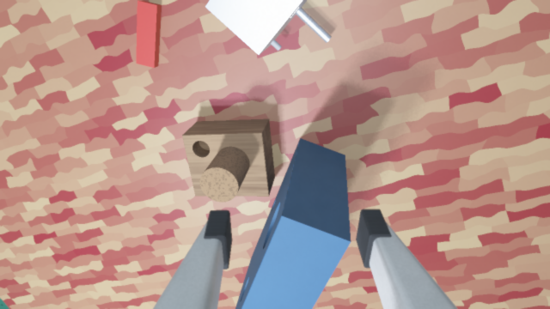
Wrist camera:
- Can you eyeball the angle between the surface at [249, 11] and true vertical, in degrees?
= 90
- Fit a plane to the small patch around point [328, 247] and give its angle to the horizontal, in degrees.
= 0
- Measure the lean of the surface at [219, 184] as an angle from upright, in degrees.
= 90
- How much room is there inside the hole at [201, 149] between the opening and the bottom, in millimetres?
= 21
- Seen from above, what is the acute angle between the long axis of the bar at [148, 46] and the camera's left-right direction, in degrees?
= 78
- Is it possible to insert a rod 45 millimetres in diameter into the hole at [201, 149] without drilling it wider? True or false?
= False.
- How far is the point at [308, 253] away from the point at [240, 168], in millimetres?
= 120
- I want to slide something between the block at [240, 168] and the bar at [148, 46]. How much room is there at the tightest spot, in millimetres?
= 80
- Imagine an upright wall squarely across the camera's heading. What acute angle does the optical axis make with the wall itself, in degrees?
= 27
